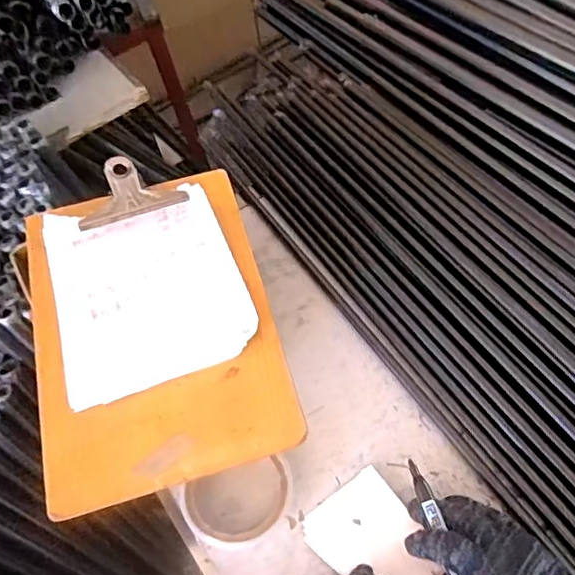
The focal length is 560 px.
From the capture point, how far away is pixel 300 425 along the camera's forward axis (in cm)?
41.8

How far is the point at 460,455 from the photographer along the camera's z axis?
19.59 inches

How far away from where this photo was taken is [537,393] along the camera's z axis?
49.6 centimetres

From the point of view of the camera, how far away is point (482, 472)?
0.486 meters

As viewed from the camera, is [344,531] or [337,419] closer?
[344,531]

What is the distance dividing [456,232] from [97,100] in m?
0.532

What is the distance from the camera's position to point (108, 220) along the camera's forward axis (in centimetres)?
54.3

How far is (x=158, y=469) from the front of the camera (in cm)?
41.3

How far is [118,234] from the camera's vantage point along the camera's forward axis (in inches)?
20.80

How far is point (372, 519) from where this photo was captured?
1.550 ft

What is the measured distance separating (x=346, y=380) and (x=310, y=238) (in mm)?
175

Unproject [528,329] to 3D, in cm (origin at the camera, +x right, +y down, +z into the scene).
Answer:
(23.3, 4.1, 52.2)

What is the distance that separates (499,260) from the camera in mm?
561

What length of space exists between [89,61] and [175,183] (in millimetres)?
399

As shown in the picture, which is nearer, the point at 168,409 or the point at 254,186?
the point at 168,409

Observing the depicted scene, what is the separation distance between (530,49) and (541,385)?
1.466ft

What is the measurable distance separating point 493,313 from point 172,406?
12.46 inches

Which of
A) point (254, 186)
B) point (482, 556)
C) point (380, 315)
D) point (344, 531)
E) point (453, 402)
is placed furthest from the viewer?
point (254, 186)

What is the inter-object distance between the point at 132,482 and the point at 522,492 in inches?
12.90

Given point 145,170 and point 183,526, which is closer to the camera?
point 183,526

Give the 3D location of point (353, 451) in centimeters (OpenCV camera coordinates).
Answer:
(6.2, 15.5, 51.4)

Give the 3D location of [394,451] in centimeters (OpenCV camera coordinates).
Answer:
(10.1, 15.5, 51.1)

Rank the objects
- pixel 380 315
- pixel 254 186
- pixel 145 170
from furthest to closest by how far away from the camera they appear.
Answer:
pixel 145 170 > pixel 254 186 > pixel 380 315
